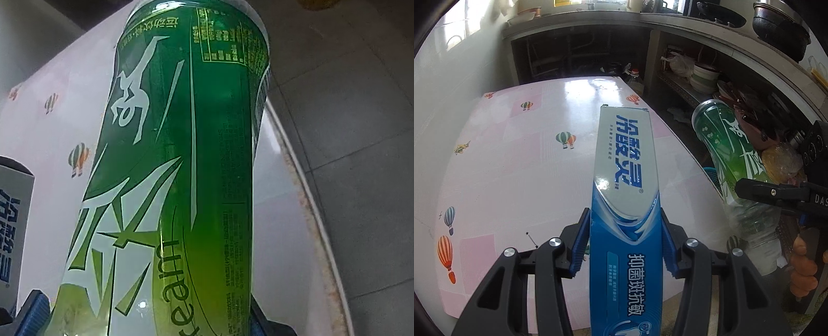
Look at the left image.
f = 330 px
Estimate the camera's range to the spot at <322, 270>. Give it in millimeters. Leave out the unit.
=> 152
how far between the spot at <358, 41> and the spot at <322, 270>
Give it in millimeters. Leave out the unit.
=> 866
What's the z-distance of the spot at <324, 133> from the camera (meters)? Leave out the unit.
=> 0.752
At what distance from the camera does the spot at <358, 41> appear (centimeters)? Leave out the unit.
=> 81.4
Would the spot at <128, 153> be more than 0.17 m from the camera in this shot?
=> No.
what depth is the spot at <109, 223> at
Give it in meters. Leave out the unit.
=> 0.091
